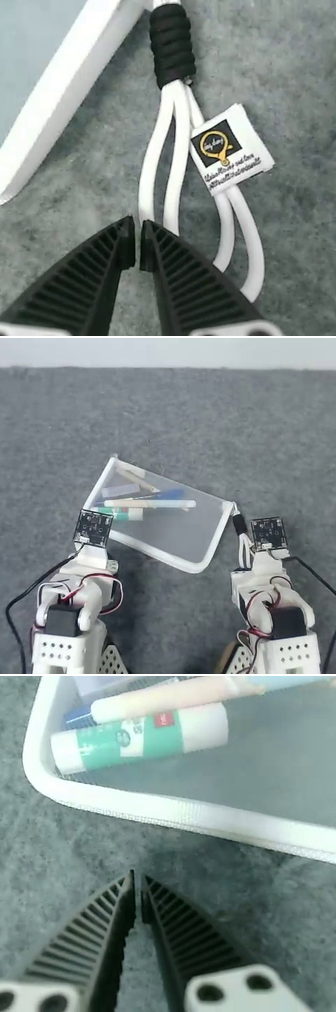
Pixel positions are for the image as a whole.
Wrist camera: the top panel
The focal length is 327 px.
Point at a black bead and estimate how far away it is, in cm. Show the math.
Pixel: (171, 46)
Edge pixels: (151, 47), (191, 42)
Span in the image = √((191 - 151)² + (47 - 42)²) = 40 px
Physical span ≈ 2.0 cm
Distance = focal length × physical span / span in the image = 327 × 2.0 / 40 = 16.4 cm
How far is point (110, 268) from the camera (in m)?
0.11
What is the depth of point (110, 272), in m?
0.11
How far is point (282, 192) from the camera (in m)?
0.16
